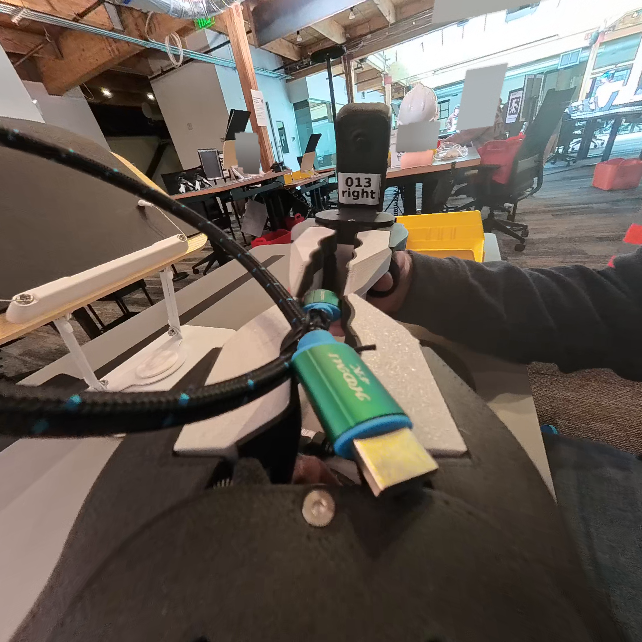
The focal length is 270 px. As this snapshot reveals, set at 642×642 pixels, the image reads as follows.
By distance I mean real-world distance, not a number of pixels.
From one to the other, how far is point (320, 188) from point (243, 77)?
5.942 feet

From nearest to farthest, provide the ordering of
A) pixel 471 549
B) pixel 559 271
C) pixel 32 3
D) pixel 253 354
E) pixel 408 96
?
pixel 471 549 → pixel 253 354 → pixel 559 271 → pixel 408 96 → pixel 32 3

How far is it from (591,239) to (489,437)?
3087 mm

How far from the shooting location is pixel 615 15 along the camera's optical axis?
4.006 metres

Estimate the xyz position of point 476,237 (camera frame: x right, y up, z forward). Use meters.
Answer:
(0.306, 0.164, 0.531)

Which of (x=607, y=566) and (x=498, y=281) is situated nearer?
(x=607, y=566)

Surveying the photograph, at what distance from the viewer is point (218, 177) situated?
329.1 centimetres

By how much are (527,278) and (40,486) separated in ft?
1.895

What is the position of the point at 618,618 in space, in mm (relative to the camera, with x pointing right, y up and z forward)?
(181, -181, 164)

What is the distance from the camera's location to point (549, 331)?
300mm

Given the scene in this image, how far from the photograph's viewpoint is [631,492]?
219mm

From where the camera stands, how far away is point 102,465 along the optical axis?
0.295 metres

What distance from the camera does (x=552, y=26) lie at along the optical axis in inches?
171.81

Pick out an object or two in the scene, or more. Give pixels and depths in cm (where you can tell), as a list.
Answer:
- white stand (87,278): 28.7 cm
- black braided HDMI cable (145,406)

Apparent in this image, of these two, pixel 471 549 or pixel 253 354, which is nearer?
pixel 471 549

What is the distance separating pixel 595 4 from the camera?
3.999 metres

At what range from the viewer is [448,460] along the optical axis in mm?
60

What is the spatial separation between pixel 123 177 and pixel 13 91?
17.684 ft
